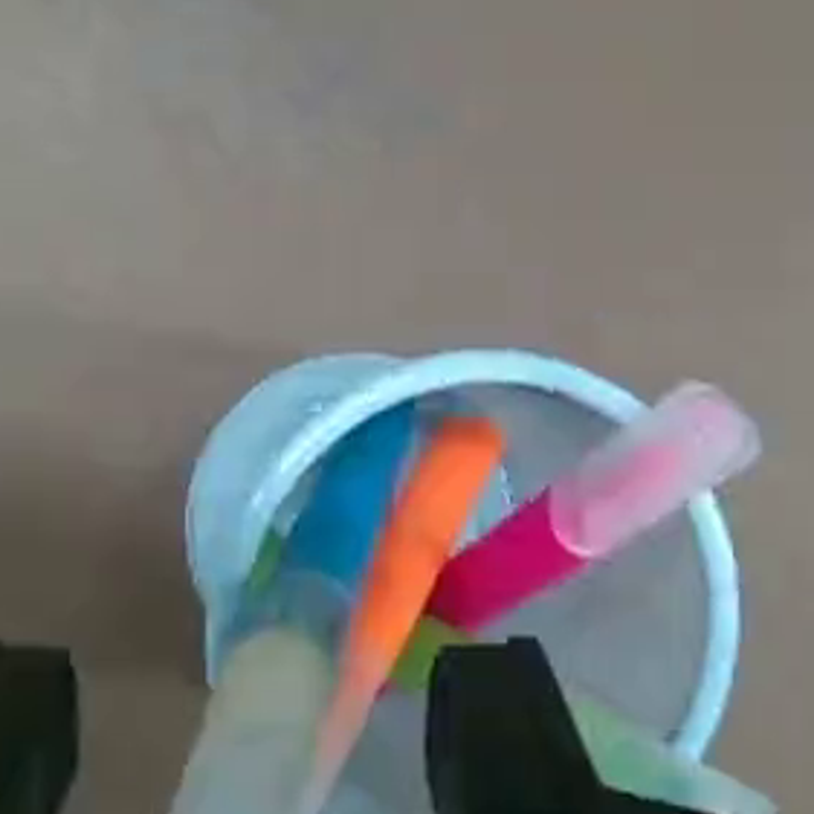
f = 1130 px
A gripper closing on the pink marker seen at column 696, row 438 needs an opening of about 0.6 inches.
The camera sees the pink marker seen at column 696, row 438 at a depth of 7.4 inches.
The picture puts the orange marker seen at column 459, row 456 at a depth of 7.6 inches.
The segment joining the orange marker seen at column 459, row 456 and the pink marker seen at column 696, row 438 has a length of 1.6 inches.
